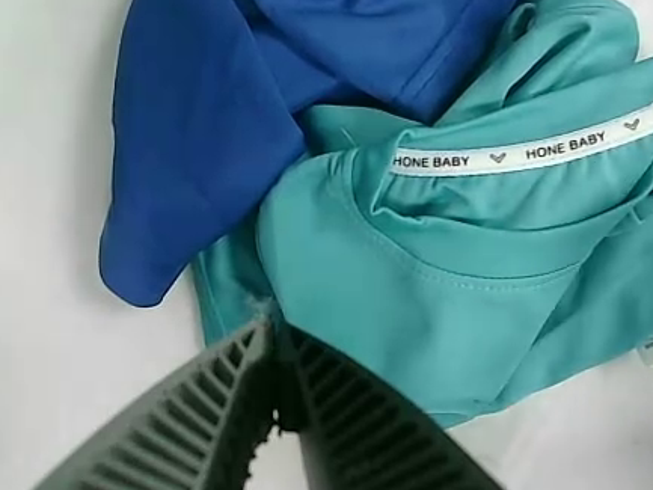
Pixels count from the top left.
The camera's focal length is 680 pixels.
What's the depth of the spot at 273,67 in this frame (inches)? I'd say 10.8 inches.
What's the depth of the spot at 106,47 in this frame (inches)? I'd say 13.4 inches.
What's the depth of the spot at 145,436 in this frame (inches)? I'd say 3.8 inches.
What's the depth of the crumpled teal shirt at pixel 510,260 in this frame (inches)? I'd say 9.9 inches.
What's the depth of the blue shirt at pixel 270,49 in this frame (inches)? I'd say 10.8 inches.
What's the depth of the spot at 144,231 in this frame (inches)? I'd say 11.2 inches.
